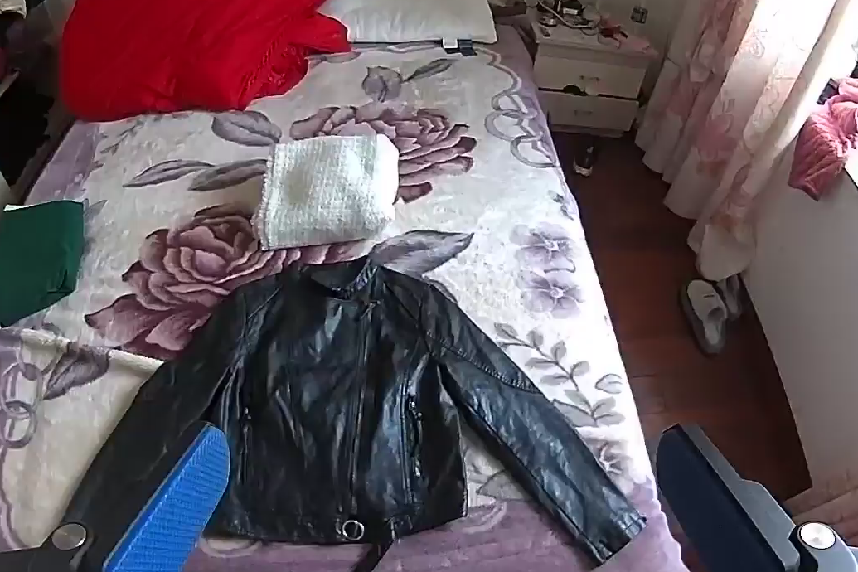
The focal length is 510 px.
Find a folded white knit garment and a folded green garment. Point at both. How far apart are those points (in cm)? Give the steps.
Folded white knit garment: pixel (332, 193), depth ≈ 85.5 cm
Folded green garment: pixel (33, 259), depth ≈ 78.1 cm
Gap across the image ≈ 63.7 cm
Depth gap = 85.5 - 78.1 = 7.4 cm
Total distance = √(gap across the image² + depth gap²) = √(63.7² + 7.4²) = 64.1 cm
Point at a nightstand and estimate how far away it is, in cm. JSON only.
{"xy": [593, 65], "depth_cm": 154.7}
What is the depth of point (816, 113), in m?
1.277
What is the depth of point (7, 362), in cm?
67.2
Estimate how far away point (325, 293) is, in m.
0.813
